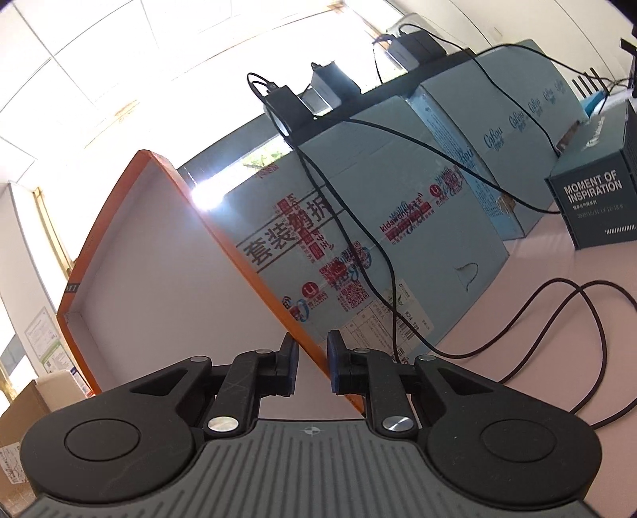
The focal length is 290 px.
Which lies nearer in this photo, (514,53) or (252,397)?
(252,397)

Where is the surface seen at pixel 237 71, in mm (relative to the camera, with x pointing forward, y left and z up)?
(2369, 703, 1844)

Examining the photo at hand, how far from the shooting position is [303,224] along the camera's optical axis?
1.165 ft

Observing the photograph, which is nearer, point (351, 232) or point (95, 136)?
point (351, 232)

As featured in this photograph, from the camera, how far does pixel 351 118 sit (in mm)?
379

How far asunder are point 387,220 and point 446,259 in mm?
98

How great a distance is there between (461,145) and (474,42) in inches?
78.40

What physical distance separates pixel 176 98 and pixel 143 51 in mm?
761

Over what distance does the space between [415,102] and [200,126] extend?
279.3cm

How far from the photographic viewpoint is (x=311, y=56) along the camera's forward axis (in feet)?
8.051

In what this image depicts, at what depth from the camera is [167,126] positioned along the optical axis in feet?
7.827

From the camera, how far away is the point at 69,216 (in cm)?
214.1

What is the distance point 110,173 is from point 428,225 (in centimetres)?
281.2

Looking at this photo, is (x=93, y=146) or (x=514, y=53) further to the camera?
(x=93, y=146)

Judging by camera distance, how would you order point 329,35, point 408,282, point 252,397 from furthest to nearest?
1. point 329,35
2. point 408,282
3. point 252,397

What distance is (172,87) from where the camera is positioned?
6.893 feet

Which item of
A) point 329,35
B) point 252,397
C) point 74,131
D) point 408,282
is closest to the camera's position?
point 252,397

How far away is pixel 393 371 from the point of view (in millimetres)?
81

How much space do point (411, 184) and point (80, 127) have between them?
246.8cm

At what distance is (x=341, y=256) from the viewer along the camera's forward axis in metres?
0.357

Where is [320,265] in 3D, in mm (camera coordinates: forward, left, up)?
(352, -12, -1)

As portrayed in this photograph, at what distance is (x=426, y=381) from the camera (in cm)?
7.4

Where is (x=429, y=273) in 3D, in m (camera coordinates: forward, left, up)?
(0.367, -0.154, -0.012)
